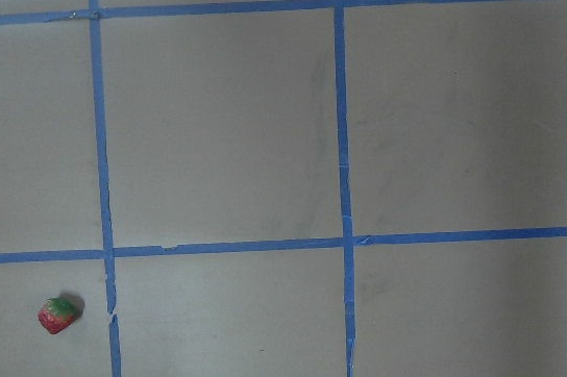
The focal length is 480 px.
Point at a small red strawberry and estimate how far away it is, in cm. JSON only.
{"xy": [57, 313], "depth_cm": 46.8}
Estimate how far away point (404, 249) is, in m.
0.494
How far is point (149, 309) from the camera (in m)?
0.495
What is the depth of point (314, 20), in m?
0.476
